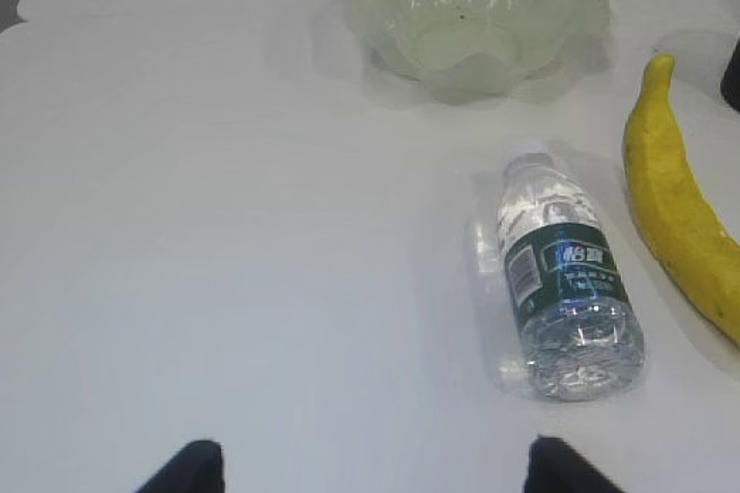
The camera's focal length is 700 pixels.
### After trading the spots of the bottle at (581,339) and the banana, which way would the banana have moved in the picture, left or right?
left

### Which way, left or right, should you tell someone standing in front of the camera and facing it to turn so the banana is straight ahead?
left

